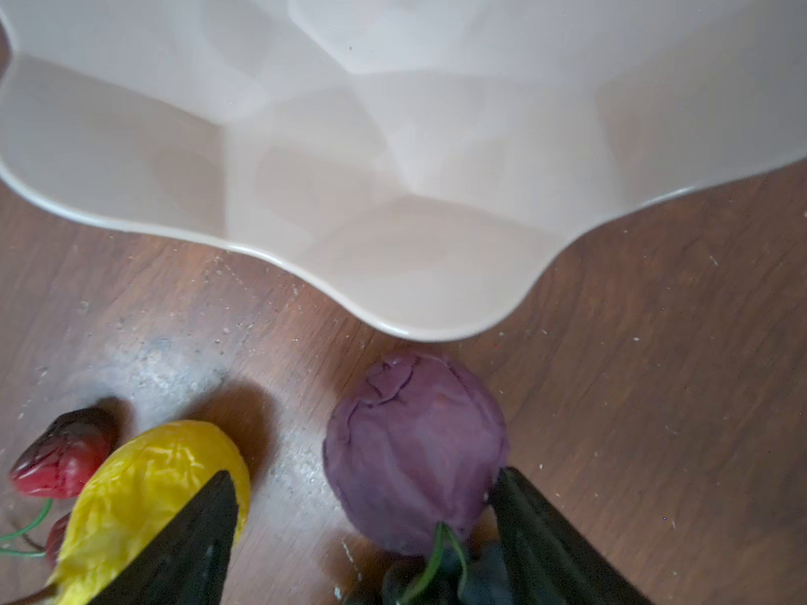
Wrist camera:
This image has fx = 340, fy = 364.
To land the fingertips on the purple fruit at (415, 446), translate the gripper 0.6 inches right, 0.4 inches up and 0.2 inches forward.
